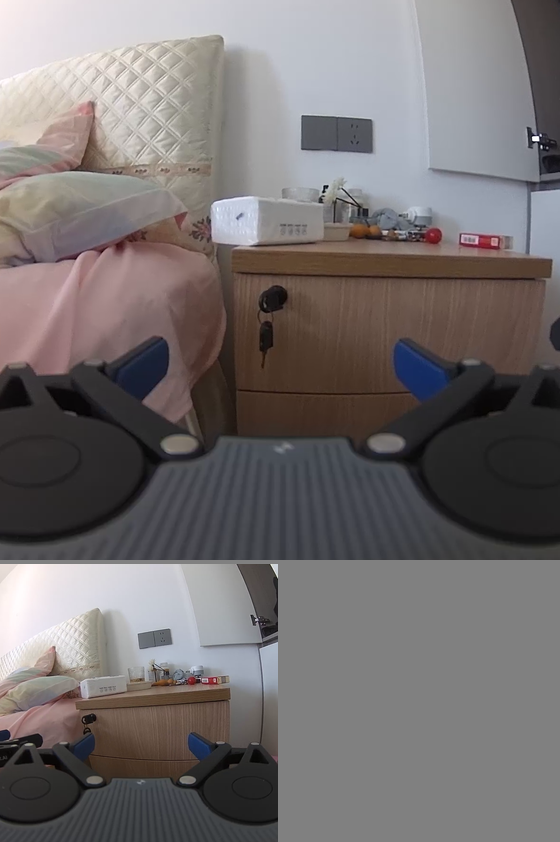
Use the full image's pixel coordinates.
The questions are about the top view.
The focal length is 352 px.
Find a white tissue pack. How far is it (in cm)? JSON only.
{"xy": [265, 220], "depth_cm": 41.6}
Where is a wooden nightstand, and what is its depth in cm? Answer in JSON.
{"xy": [388, 323], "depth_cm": 38.2}
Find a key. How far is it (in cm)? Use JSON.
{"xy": [265, 336], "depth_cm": 36.1}
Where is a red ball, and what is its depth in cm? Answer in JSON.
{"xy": [433, 236], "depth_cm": 59.5}
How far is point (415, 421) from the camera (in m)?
0.07
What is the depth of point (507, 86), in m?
0.74
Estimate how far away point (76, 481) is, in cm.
4.3
